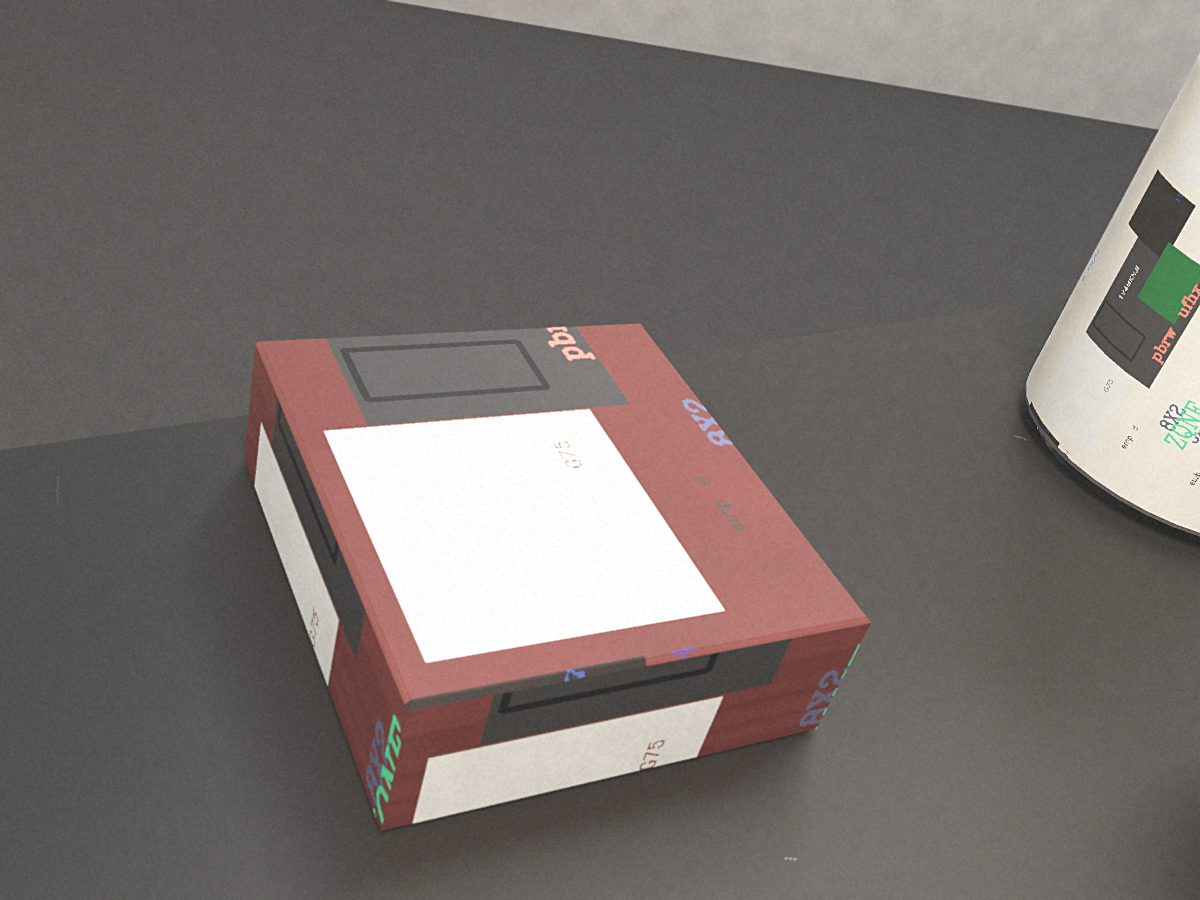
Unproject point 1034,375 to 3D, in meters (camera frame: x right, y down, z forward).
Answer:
(0.105, -0.018, 0.312)

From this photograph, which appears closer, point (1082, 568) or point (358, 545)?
point (358, 545)

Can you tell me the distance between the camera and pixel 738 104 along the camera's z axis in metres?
2.518

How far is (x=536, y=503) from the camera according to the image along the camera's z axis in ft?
0.660

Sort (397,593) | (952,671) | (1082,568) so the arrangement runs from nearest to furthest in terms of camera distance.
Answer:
(397,593)
(952,671)
(1082,568)

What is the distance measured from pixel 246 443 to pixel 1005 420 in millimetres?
180

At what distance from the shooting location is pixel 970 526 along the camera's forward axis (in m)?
0.272

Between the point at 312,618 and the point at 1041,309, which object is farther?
the point at 1041,309

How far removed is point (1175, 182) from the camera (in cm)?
26.5

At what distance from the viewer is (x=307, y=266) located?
5.514 feet

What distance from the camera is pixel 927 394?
31.2 centimetres

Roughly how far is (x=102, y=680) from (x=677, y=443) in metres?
0.099

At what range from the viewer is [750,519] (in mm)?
211

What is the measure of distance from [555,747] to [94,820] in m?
0.062

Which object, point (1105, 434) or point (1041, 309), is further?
point (1041, 309)

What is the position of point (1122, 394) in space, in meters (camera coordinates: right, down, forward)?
(0.114, -0.012, 0.280)

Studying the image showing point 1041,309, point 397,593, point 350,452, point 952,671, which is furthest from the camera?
point 1041,309

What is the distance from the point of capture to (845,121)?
2587 millimetres

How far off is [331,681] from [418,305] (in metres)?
1.506

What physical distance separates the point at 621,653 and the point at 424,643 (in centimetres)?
2.8

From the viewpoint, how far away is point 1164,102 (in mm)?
3007

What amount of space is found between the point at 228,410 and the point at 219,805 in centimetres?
128.8

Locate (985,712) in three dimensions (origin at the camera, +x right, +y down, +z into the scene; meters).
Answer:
(0.068, 0.047, 0.228)
